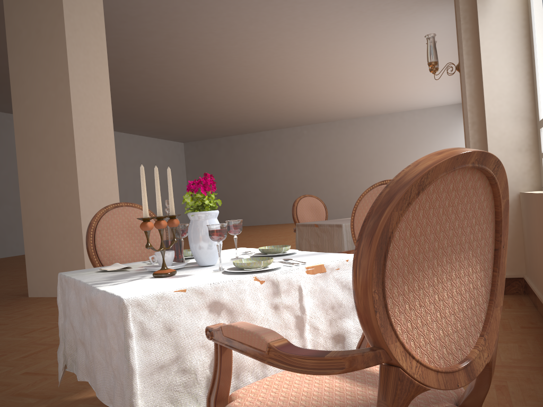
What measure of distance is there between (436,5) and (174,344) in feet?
27.6

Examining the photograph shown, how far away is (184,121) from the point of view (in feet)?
54.1

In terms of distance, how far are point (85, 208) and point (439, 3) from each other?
6.55 m

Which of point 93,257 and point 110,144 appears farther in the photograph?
point 110,144

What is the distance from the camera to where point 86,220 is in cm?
528

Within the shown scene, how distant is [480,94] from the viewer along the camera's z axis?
3.88m

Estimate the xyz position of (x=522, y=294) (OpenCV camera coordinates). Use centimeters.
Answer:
(195, 67, 367)

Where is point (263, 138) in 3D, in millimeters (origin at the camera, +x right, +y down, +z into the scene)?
(-329, -3026, 20130)

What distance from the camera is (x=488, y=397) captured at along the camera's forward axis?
193cm

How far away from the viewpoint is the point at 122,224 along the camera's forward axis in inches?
90.2

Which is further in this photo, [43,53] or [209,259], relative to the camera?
[43,53]

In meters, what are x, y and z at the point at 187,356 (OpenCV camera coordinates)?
(-0.20, 0.35, 1.12)

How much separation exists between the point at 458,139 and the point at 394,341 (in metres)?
18.1

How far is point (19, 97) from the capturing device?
5472 millimetres

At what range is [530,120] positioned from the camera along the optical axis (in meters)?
3.60

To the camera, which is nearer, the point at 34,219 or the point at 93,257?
the point at 93,257

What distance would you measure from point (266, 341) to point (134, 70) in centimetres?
1036

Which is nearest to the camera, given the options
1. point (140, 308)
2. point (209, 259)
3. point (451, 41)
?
point (140, 308)

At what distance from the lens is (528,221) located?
3265mm

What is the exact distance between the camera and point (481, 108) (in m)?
3.89

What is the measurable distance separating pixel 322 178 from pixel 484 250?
1848cm

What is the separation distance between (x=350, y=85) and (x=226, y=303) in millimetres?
12745

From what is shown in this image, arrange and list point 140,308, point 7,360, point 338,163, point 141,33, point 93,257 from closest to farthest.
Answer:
point 140,308
point 93,257
point 7,360
point 141,33
point 338,163
